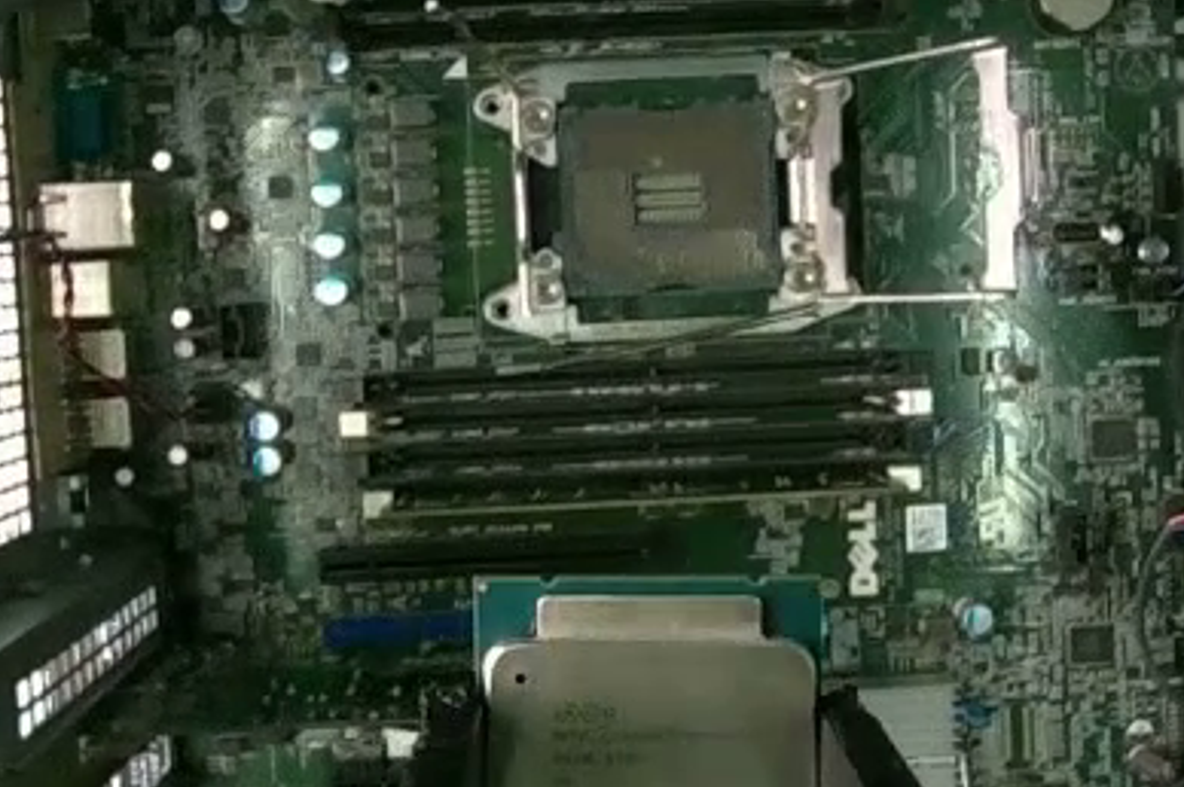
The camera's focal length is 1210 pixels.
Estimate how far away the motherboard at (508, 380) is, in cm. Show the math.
True size ≈ 29.6 cm
Endpoints: (68, 389), (1157, 369)
Apparent size = √((1157 - 68)² + (389 - 369)²) = 1089 px
Depth = focal length × true size / apparent size = 1210 × 29.6 / 1089 = 32.9 cm
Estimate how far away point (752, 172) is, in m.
0.33
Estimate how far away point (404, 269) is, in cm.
32.8
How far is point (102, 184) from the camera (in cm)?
30.1
